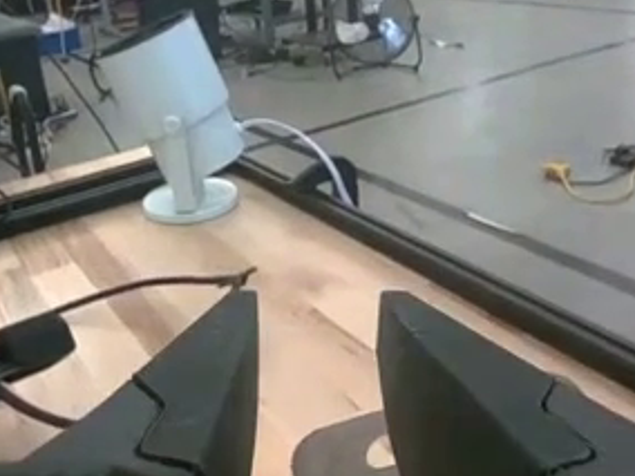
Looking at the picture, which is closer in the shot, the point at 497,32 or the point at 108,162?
the point at 108,162

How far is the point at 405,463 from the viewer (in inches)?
3.77

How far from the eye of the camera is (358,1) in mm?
4789

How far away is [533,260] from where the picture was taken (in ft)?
8.194

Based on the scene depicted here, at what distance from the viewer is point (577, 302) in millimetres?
2234

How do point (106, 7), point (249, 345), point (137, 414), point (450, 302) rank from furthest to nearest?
point (106, 7)
point (450, 302)
point (249, 345)
point (137, 414)

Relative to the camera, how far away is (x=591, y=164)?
10.207 ft

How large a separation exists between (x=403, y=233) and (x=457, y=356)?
0.570 metres

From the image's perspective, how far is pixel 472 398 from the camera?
0.245 ft

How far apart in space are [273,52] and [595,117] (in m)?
2.205

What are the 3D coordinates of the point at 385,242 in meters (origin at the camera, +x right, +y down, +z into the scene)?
(0.058, 0.003, 0.652)

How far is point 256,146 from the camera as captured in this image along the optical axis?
0.806 m

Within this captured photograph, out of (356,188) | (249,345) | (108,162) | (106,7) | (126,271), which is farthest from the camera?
(106,7)

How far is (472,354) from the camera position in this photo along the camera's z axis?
0.085 metres

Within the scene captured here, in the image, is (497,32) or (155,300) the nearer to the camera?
(155,300)

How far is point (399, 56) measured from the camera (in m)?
4.673

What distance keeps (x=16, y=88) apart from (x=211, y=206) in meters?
1.003

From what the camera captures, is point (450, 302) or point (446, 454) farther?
point (450, 302)

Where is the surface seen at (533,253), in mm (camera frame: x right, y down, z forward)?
(716, 48, 2525)

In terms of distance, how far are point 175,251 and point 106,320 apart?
0.399ft

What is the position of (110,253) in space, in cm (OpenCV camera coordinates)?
(-20.0, 1.5, 68.6)

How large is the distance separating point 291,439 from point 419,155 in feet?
9.735

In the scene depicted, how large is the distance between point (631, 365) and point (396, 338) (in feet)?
1.377
